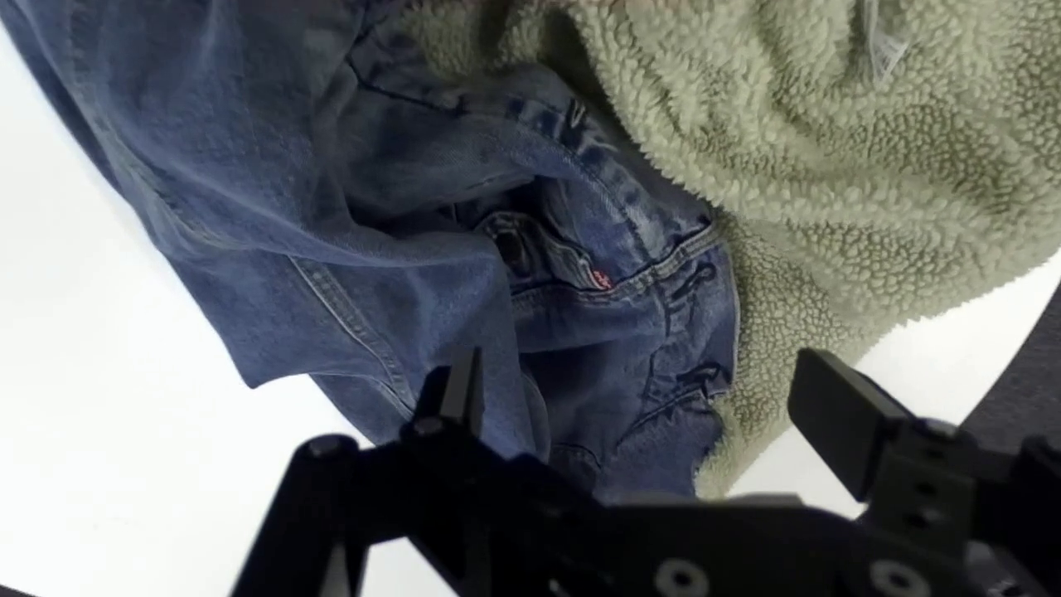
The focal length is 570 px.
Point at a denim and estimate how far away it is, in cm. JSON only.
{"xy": [399, 218], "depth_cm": 27.0}
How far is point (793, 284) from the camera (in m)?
0.334
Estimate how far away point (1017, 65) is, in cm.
23.2
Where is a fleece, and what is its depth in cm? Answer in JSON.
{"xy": [852, 118], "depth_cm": 25.6}
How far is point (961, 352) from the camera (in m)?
0.435
